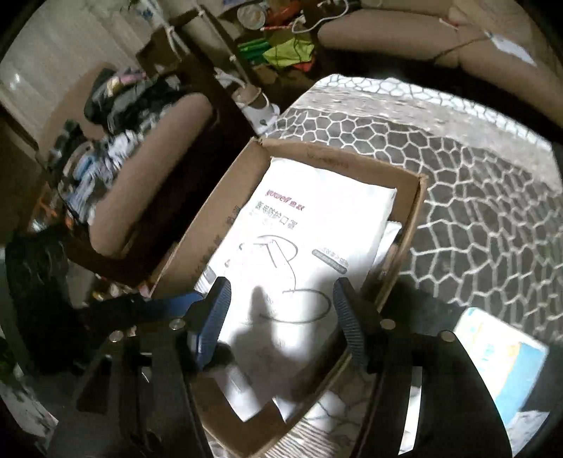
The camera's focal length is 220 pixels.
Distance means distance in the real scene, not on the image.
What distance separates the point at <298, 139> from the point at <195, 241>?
24.7 centimetres.

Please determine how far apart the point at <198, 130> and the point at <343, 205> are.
72.1 centimetres.

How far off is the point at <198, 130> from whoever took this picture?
69.1 centimetres.

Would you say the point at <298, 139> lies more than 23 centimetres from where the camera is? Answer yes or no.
Yes.

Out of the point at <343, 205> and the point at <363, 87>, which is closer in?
The point at <343, 205>.

